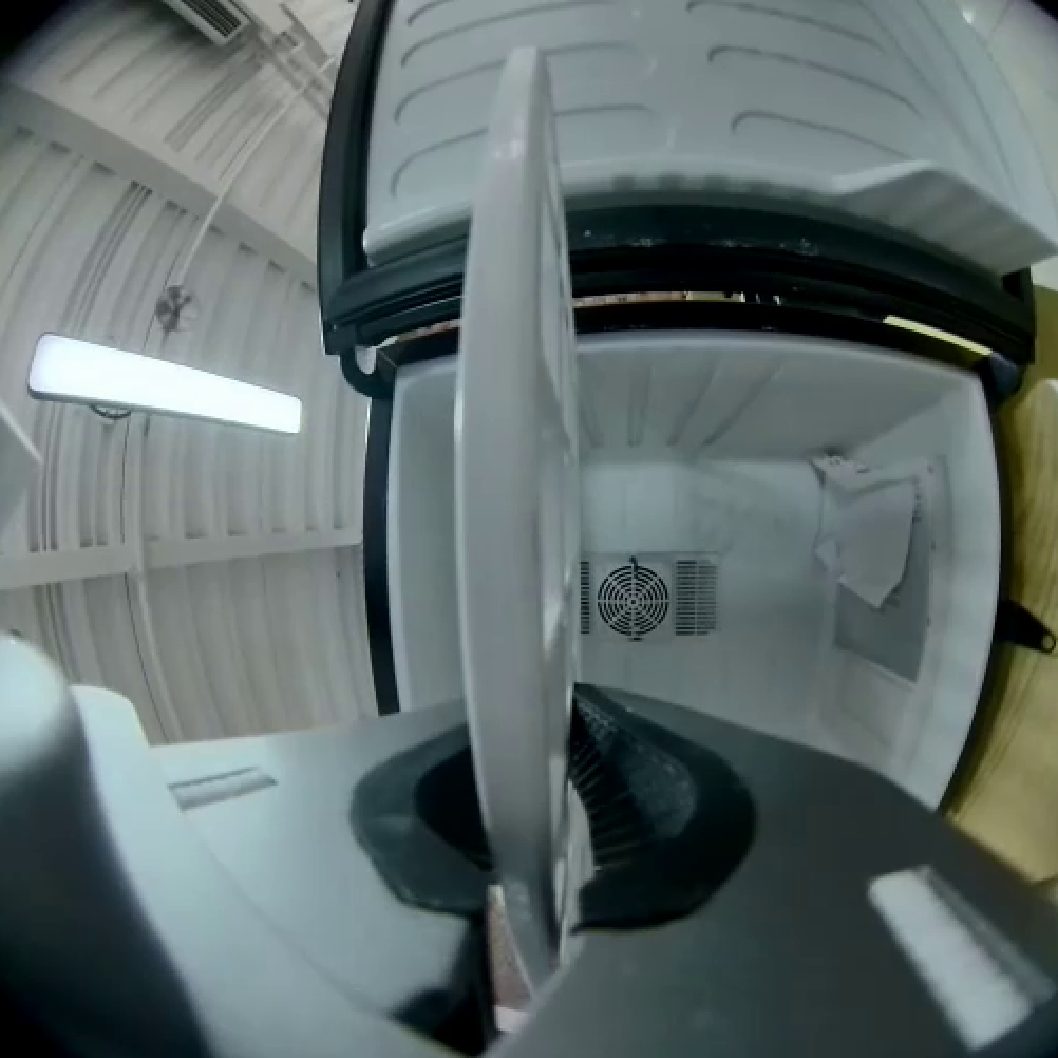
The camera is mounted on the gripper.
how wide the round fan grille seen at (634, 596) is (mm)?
56
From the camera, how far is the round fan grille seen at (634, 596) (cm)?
24.7
